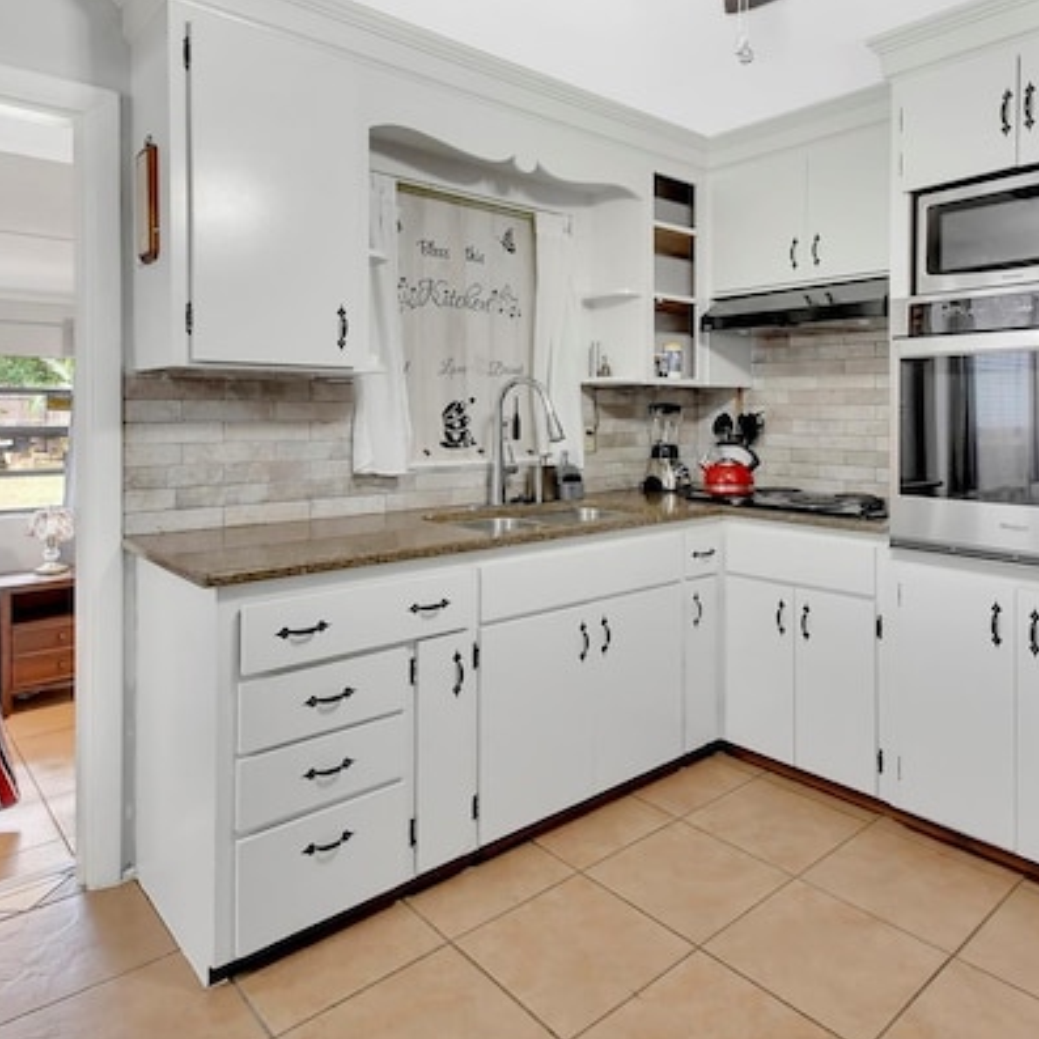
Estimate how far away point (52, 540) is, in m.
4.74
